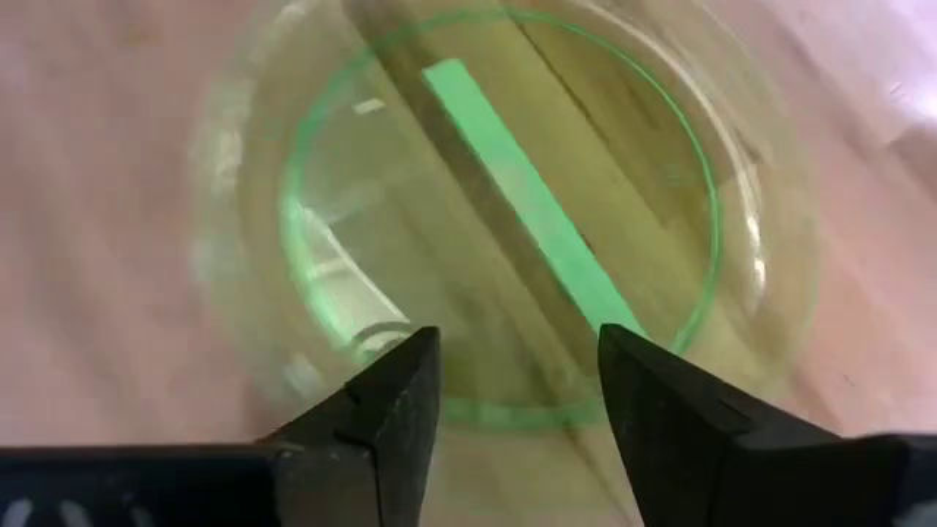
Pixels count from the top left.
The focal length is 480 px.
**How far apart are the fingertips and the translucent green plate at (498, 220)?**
Roughly 35mm.

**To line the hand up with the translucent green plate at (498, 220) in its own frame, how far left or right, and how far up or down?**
Left: 5mm; up: 22mm.

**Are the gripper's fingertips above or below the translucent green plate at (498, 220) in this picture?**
Below.

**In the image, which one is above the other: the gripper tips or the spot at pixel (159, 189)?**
The spot at pixel (159, 189).

